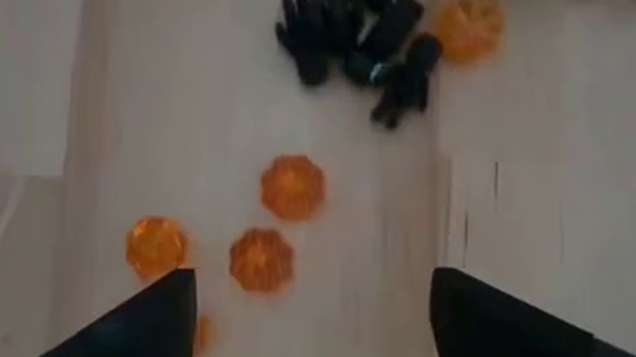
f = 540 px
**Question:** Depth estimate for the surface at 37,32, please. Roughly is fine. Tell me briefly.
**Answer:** I'd estimate 8 inches.

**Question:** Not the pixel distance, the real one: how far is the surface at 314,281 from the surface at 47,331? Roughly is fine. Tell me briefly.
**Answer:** Looks like 4 inches.

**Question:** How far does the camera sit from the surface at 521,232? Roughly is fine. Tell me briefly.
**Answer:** The surface at 521,232 sits about 8 inches away.

